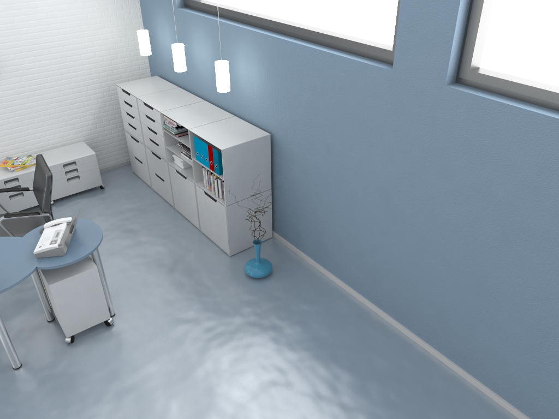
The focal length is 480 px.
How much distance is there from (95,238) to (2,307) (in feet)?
4.06

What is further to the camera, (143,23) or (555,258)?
(143,23)

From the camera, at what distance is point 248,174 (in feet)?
14.5

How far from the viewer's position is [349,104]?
11.5 feet

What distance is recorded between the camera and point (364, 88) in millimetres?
3331

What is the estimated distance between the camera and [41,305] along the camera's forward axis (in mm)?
3908

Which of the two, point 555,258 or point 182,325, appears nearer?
point 555,258

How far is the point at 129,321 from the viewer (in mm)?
4001

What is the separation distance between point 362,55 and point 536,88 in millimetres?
1232

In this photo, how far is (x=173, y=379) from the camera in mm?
3504

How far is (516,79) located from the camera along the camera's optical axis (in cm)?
261

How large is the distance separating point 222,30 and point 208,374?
3.02 meters

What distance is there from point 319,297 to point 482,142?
2033 mm

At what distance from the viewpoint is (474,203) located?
2940mm

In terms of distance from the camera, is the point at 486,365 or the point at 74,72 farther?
the point at 74,72

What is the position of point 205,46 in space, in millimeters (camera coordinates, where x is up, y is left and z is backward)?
(1630, 738, -4827)

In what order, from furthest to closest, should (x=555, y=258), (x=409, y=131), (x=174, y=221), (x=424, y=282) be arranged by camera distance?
(x=174, y=221), (x=424, y=282), (x=409, y=131), (x=555, y=258)

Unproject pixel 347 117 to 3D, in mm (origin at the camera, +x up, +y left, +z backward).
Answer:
(681, -500, -3563)

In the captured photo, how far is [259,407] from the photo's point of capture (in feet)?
10.8

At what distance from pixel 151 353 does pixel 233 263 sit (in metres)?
1.22

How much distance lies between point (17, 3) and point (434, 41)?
4306 mm

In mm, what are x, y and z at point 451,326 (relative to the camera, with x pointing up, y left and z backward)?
(-832, -1224, -3441)

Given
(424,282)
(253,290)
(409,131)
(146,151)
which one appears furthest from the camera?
(146,151)
